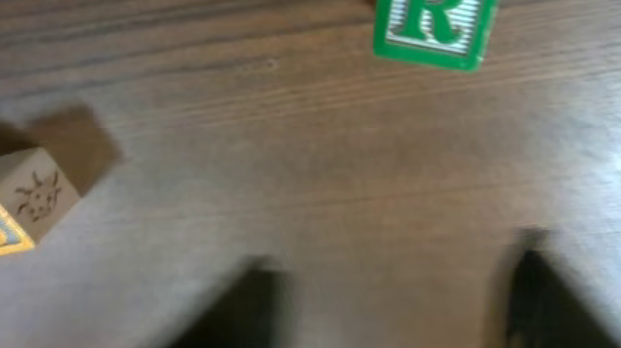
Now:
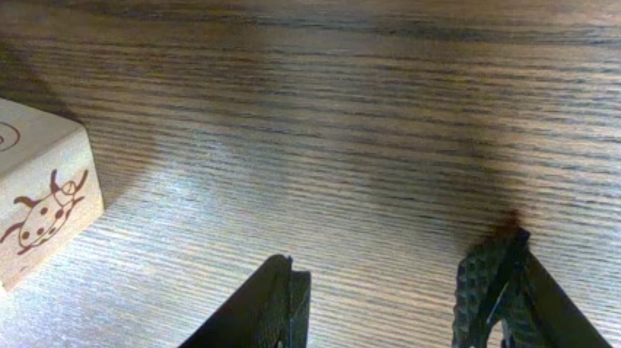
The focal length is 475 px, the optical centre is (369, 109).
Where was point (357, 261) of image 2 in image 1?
[130, 204]
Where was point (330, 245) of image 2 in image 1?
[114, 200]
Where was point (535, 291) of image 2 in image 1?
on the gripper
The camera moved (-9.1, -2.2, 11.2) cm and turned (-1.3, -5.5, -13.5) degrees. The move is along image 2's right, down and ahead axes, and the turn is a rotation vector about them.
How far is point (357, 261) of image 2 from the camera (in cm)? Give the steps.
In image 1: (130, 204)
Lens distortion: small
Corrected for the turn = (130, 204) rotated by (1.3, 5.5, 13.5) degrees = (172, 139)
Parallax in x = 172 - 357 = -185 px
Pixels from centre = 172 - 369 = -197 px
Depth = (focal length * move right - pixels from centre * move ahead) / parallax = (475 * (-9.1) - (-197) * 11.2) / (-185) = (-4322.5 - (-2206.4)) / (-185) = -2116.1 / (-185) = 11.4 cm
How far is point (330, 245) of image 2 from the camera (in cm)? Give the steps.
In image 1: (114, 200)
Lens distortion: small
Corrected for the turn = (114, 200) rotated by (1.3, 5.5, 13.5) degrees = (158, 131)
Parallax in x = 158 - 330 = -172 px
Pixels from centre = 158 - 369 = -211 px
Depth = (focal length * move right - pixels from centre * move ahead) / parallax = (475 * (-9.1) - (-211) * 11.2) / (-172) = (-4322.5 - (-2363.2)) / (-172) = -1959.3 / (-172) = 11.4 cm
